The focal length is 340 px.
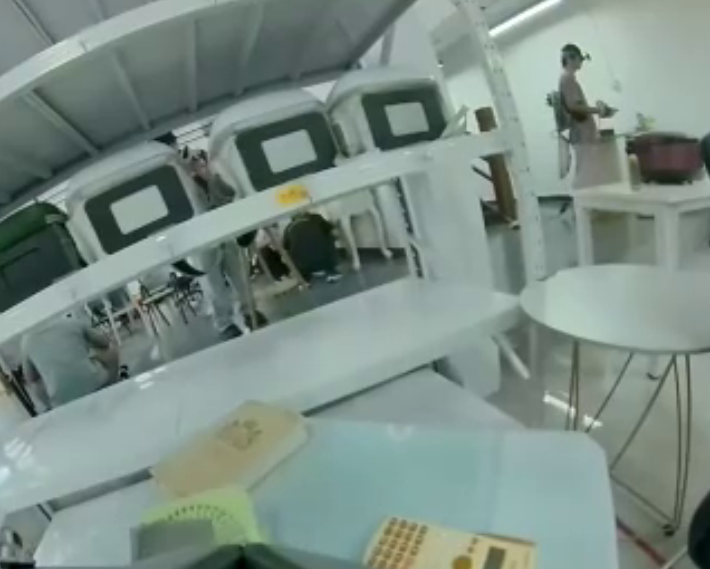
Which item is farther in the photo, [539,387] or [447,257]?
[447,257]

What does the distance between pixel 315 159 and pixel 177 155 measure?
335mm

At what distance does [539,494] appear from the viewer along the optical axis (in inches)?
12.18

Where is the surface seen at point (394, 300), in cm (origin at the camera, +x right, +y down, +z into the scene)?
(13.5, 5.2, 121.6)

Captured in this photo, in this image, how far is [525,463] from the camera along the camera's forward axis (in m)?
0.357

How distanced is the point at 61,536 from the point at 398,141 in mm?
1864

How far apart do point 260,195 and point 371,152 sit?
0.345 metres

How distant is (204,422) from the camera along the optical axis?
0.622 metres

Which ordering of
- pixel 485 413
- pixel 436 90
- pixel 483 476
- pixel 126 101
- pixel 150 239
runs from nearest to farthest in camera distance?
pixel 483 476, pixel 150 239, pixel 126 101, pixel 436 90, pixel 485 413

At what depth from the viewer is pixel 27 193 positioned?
0.829m

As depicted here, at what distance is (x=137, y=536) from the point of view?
0.162 metres

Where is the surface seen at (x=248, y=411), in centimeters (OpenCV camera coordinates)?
(-17.2, 21.2, 51.8)

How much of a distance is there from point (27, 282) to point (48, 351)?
1.255 m

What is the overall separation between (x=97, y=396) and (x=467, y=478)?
1224 mm

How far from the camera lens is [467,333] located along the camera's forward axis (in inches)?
34.04

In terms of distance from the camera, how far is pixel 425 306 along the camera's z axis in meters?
1.072

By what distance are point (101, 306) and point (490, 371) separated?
13.991 feet

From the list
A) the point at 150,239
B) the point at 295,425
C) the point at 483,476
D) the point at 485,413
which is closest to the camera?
the point at 483,476

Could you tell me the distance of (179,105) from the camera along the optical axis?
3.279 feet

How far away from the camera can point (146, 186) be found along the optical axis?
0.698 m

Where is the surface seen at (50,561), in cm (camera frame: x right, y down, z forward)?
(-109.9, 101.4, 62.0)

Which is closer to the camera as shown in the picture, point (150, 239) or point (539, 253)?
point (150, 239)

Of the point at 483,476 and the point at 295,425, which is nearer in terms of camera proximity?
the point at 483,476
